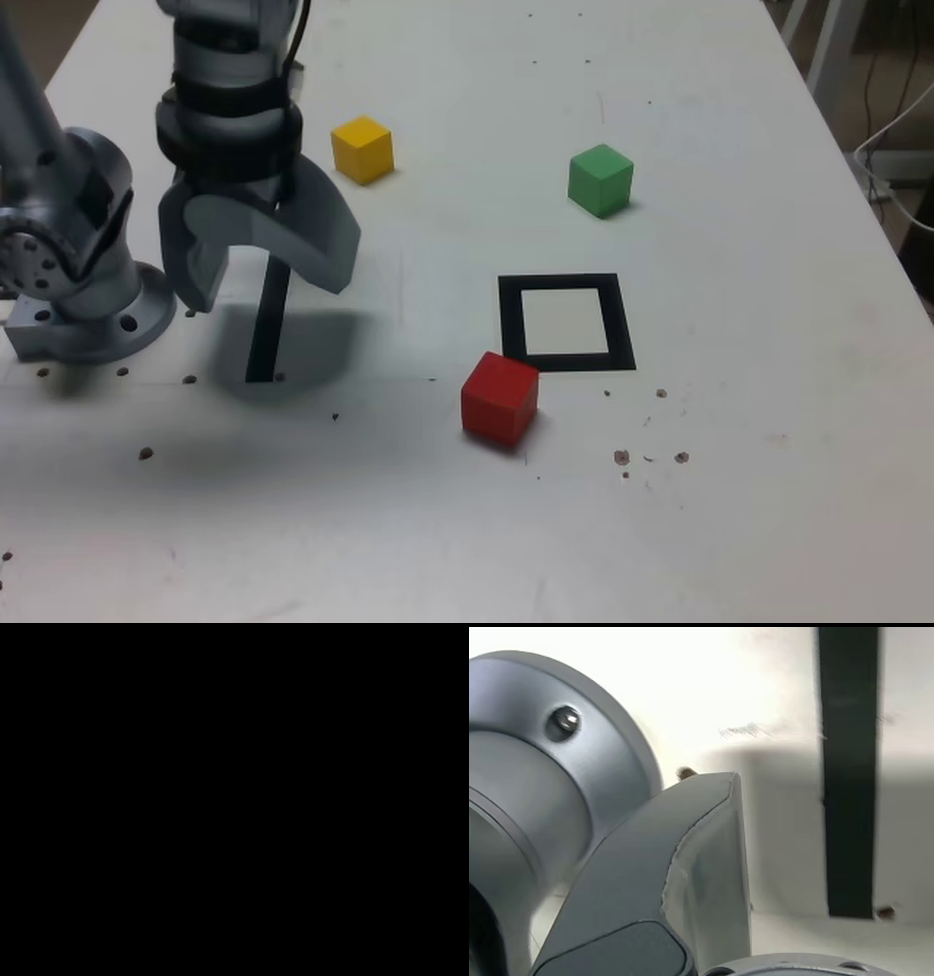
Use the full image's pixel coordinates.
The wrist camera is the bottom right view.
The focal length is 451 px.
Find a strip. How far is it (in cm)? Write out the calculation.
Location: (845, 725)
Opposite edges: (821, 730), (878, 730)
Span in the image = 878 - 821 = 57 px
Actual span: about 1.9 cm
Depth = focal length * actual span / span in the image = 451 * 1.9 / 57 = 15.0 cm
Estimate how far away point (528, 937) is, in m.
0.145
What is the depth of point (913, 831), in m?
0.171
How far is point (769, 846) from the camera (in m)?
0.191
